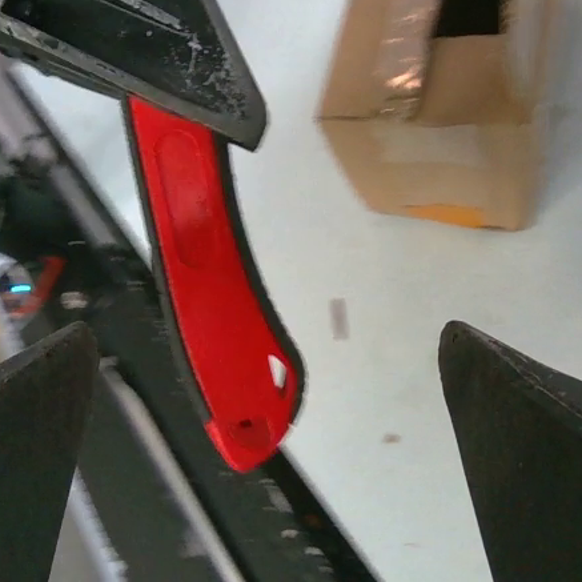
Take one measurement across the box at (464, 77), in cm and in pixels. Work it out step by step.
Physical size: about 9.3 cm
Edges: (333, 61), (542, 88)
Size in the image = sqrt((542 - 333)^2 + (88 - 61)^2) = 211 px
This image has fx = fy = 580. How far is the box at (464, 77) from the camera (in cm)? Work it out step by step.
Distance = focal length * physical size / size in the image = 580 * 9.3 / 211 = 25.6 cm
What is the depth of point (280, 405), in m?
0.19
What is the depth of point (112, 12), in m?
0.16
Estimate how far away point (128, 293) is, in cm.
44.5
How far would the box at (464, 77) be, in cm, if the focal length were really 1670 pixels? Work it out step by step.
Distance = focal length * physical size / size in the image = 1670 * 9.3 / 211 = 73.6 cm
